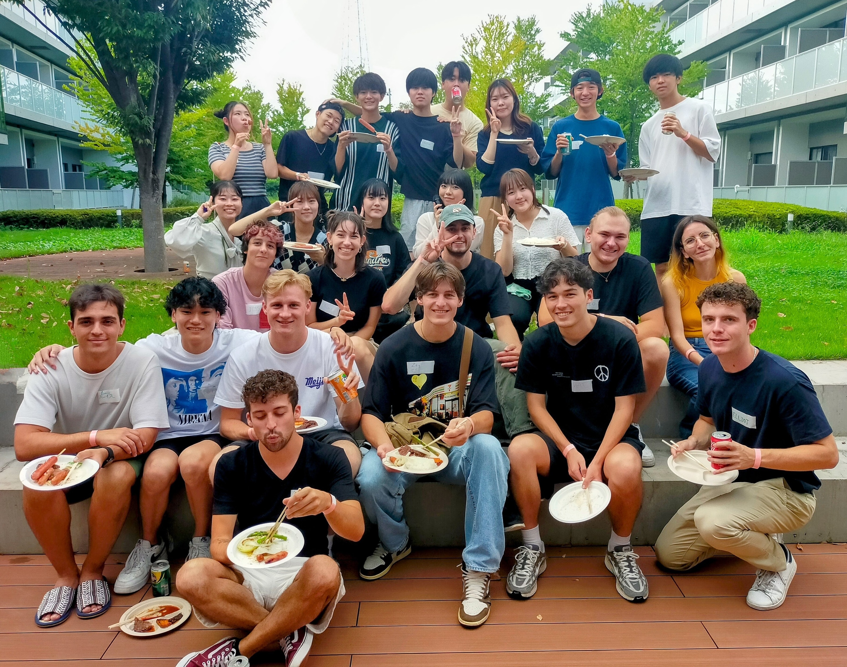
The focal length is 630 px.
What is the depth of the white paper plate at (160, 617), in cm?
306.1
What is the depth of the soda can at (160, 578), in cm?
326.6
